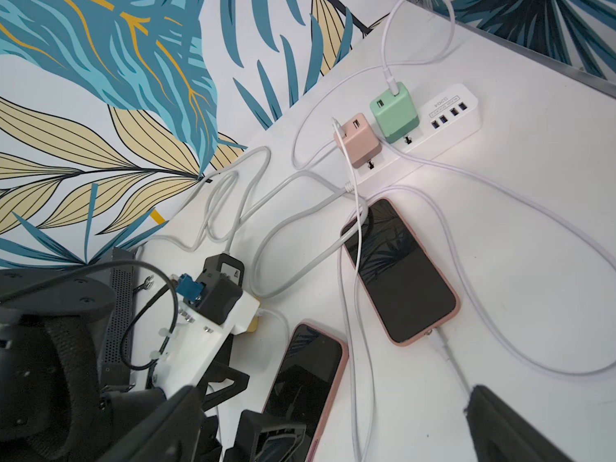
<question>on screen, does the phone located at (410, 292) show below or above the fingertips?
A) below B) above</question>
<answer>B) above</answer>
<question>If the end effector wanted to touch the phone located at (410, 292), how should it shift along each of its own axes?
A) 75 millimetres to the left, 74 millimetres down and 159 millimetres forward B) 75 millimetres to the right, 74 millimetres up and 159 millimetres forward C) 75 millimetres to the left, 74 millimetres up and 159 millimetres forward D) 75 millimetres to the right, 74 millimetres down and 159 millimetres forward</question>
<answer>D) 75 millimetres to the right, 74 millimetres down and 159 millimetres forward</answer>
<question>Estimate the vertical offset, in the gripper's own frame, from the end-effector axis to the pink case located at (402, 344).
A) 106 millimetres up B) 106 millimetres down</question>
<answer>B) 106 millimetres down</answer>
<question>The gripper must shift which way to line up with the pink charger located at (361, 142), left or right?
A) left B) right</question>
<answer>B) right</answer>
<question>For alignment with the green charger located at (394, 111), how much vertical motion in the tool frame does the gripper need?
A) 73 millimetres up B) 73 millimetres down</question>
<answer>A) 73 millimetres up</answer>
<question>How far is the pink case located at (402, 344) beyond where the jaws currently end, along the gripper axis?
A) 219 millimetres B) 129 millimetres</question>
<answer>B) 129 millimetres</answer>
